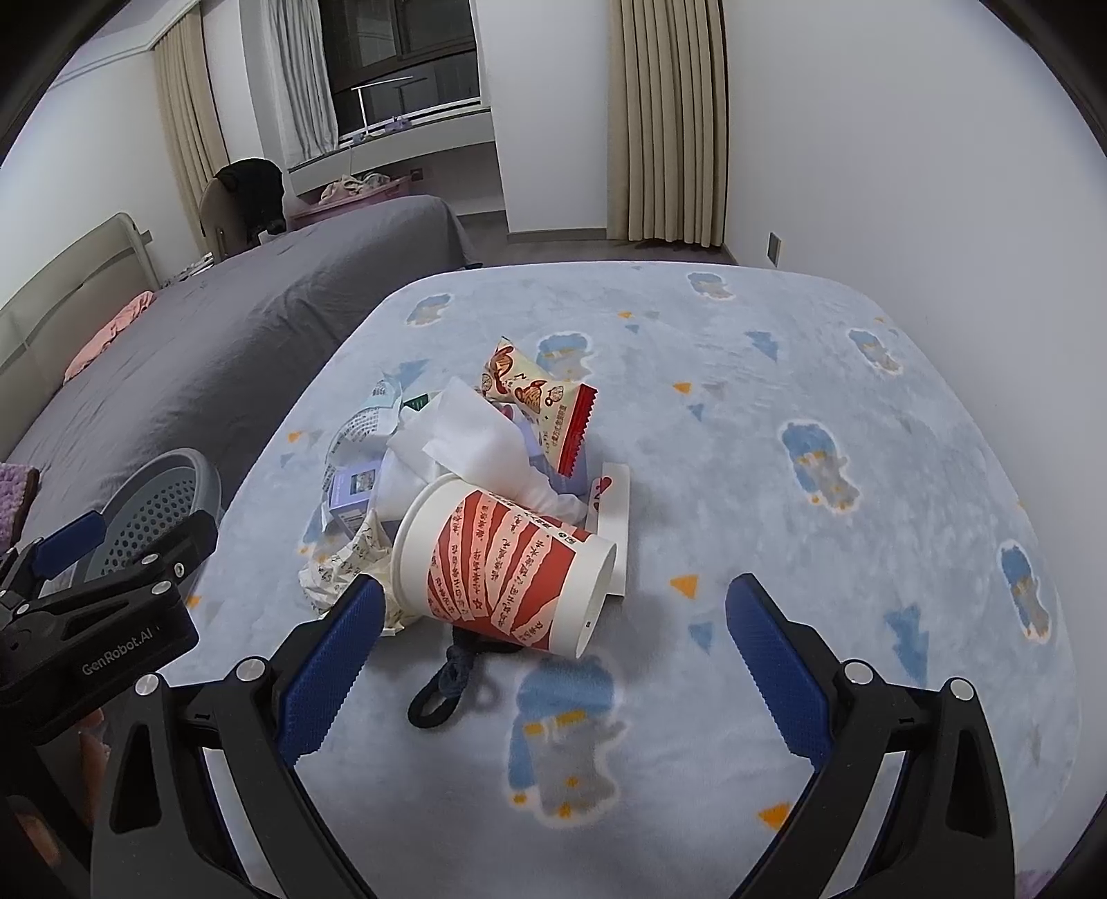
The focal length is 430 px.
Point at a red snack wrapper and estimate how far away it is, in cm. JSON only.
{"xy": [559, 407], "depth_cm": 20.3}
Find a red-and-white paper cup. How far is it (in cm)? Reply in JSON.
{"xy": [478, 563], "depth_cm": 16.0}
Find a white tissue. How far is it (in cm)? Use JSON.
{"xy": [459, 432], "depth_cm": 20.0}
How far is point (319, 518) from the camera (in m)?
0.270
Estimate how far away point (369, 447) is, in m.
0.241
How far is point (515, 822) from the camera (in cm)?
14.1
